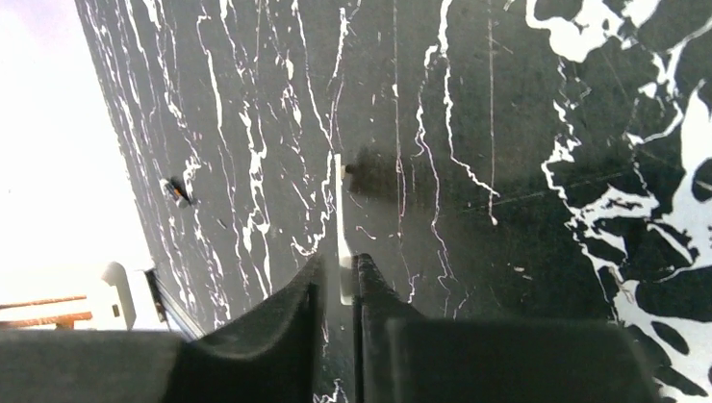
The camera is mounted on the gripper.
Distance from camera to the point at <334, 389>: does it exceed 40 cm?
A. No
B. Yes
A
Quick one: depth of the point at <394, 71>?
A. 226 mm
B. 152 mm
B
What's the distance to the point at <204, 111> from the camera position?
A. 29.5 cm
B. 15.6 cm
A
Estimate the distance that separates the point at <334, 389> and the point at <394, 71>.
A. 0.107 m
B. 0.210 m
B
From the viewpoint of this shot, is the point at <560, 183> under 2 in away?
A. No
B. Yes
A
